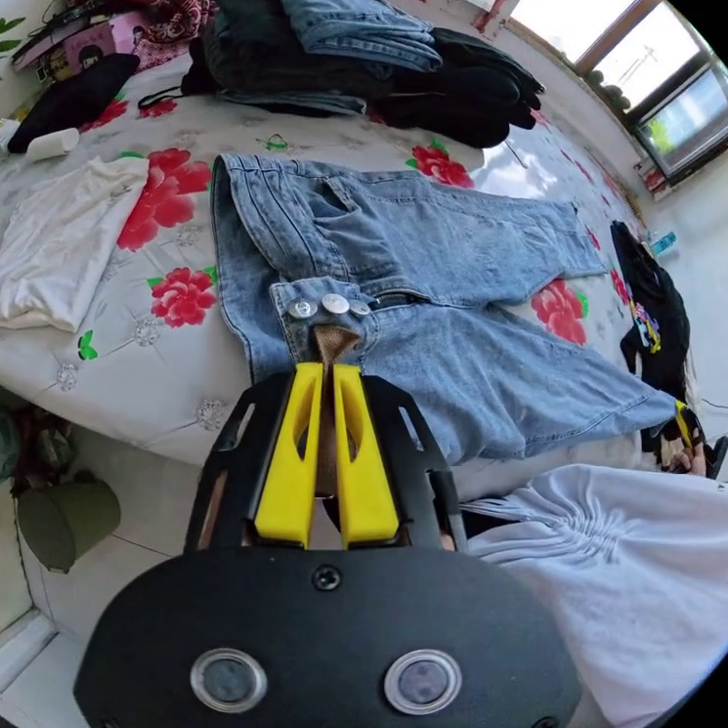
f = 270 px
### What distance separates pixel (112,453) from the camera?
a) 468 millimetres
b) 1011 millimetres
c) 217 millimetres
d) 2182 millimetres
b) 1011 millimetres

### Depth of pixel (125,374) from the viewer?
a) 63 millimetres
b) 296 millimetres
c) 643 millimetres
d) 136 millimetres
b) 296 millimetres

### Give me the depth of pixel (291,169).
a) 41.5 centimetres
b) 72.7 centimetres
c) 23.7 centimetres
a) 41.5 centimetres

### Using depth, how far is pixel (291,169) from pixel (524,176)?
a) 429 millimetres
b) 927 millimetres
b) 927 millimetres

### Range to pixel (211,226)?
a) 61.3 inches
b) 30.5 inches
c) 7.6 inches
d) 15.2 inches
d) 15.2 inches

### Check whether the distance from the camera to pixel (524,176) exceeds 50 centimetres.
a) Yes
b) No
a) Yes

